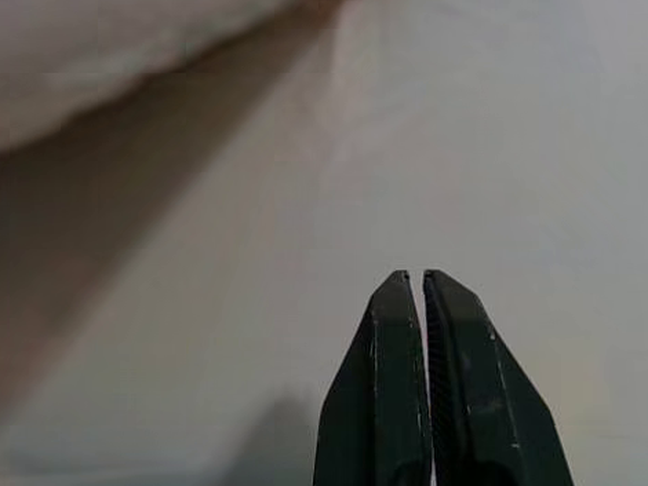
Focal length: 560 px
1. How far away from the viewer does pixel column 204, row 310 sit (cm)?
22 cm
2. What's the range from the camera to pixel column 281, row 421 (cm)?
19 cm
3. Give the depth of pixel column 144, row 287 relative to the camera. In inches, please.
9 in
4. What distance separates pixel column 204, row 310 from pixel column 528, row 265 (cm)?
13 cm
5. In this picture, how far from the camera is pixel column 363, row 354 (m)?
0.08 m
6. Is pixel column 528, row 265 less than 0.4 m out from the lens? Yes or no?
yes
